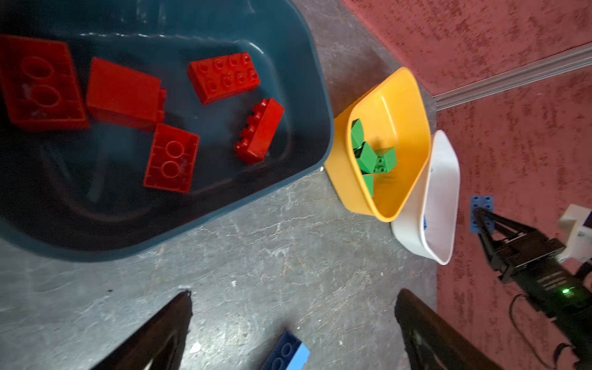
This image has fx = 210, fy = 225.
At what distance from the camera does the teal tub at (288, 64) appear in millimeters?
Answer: 242
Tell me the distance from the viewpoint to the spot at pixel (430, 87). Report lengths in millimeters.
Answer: 618
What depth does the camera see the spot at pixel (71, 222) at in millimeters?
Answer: 138
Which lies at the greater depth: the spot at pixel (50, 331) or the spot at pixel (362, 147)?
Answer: spot at pixel (362, 147)
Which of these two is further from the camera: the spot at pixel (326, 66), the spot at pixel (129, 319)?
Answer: spot at pixel (326, 66)
